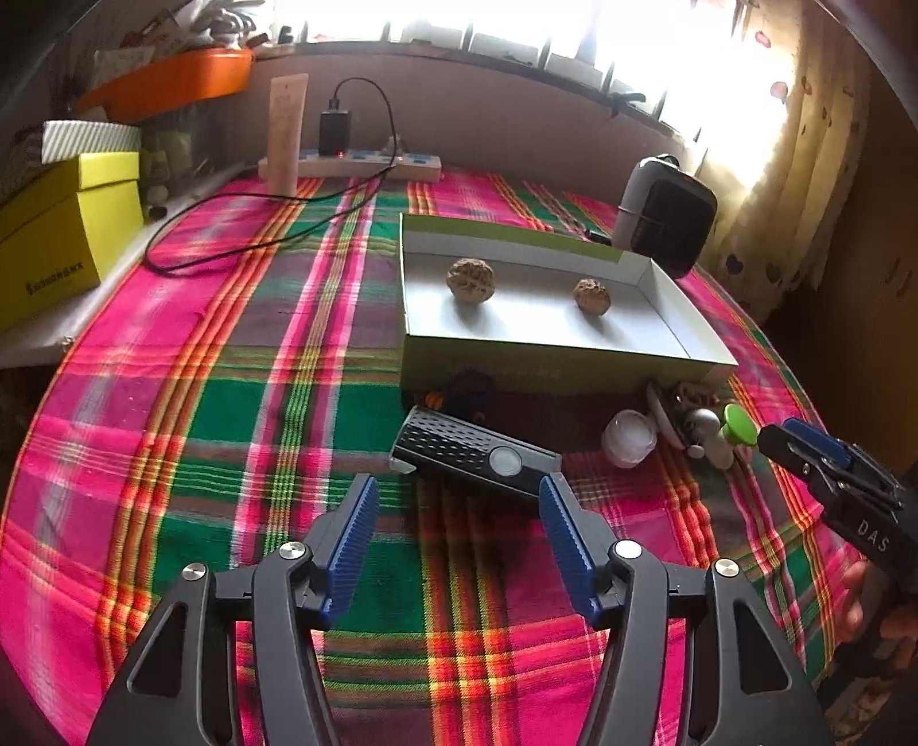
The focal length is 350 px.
### closer to camera: the brown wrinkled walnut at [470, 278] or the beige tube? Answer in a sentence.
I'd say the brown wrinkled walnut.

### How broad is the brown wrinkled walnut at [470, 278]? Answer in a sentence.
I'd say 3.0 cm.

### Could you estimate how far the power strip at [412, 167] is from the camera? Answer in a sentence.
It's roughly 39.6 cm from the lens.

